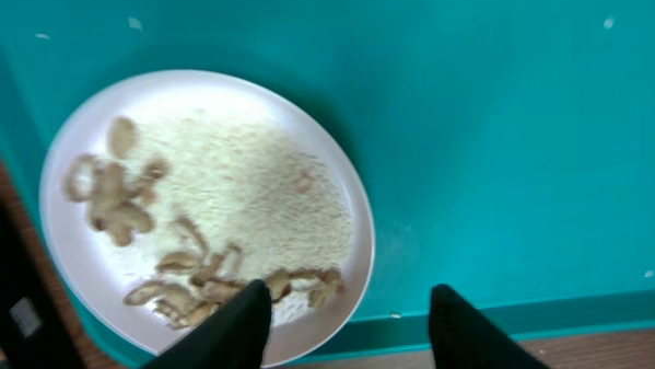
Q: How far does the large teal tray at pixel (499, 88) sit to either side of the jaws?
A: right 81 millimetres
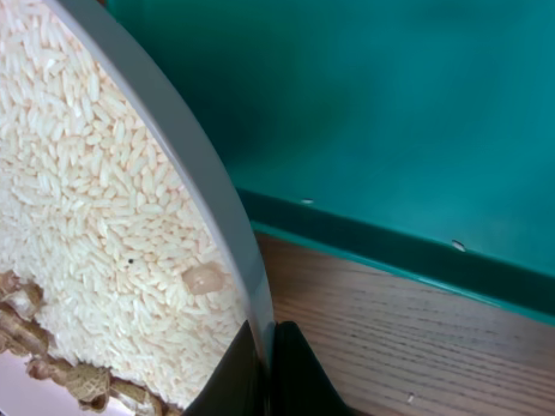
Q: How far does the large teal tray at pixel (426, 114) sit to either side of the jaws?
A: right 70 millimetres
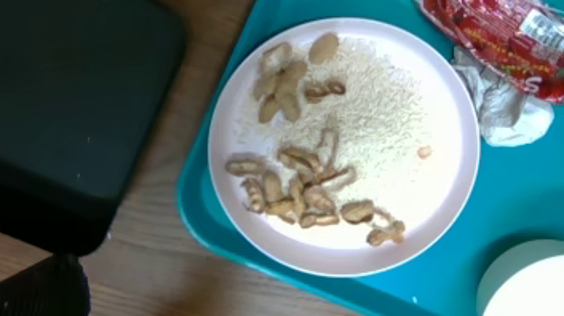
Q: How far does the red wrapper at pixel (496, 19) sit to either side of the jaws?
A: right 107 millimetres
